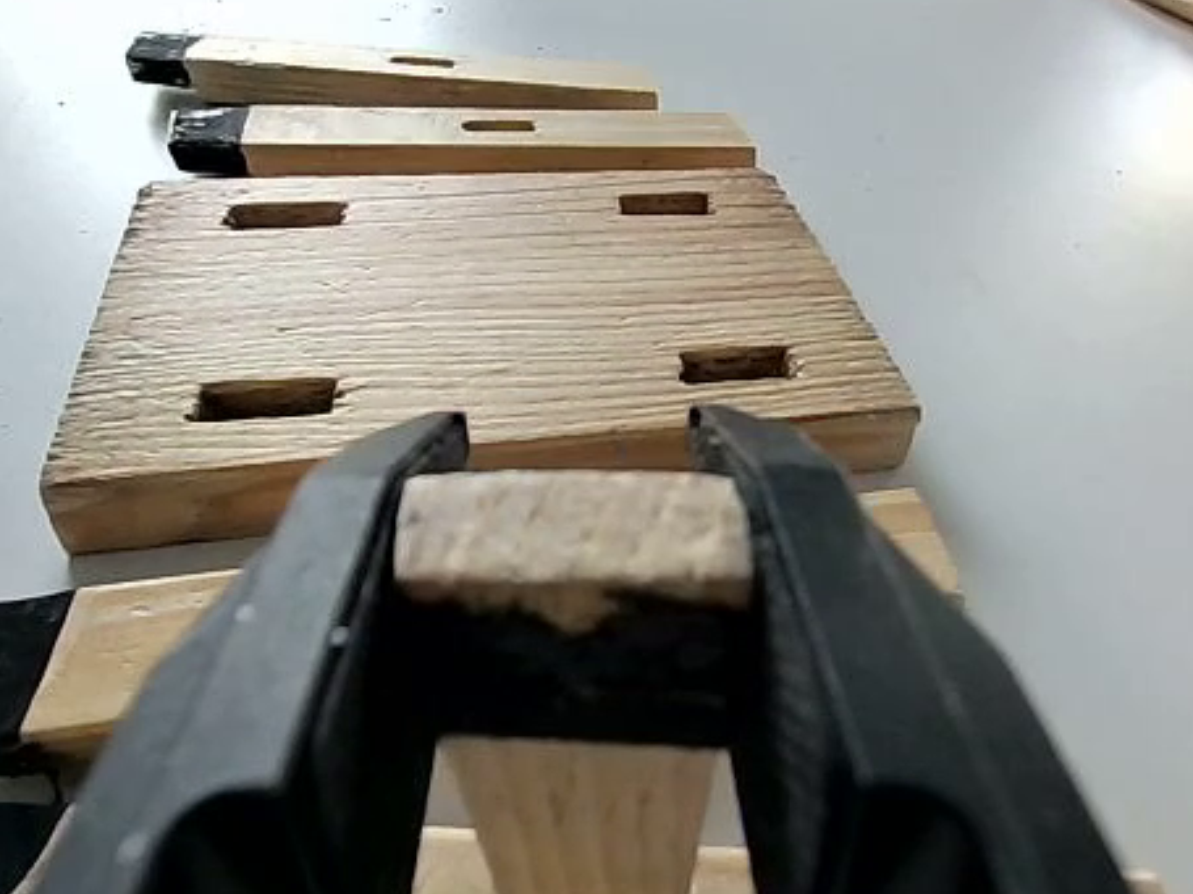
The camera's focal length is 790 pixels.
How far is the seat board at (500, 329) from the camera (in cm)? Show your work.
True size ≈ 22.4 cm
Edge pixels: (77, 374), (852, 292)
Size in pixels = sqrt((852 - 77)^2 + (374 - 292)^2) = 779 px
Depth = focal length * true size / size in pixels = 790 * 22.4 / 779 = 22.7 cm
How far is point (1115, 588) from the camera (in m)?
0.220
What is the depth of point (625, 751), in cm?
7.5
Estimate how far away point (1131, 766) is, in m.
0.186
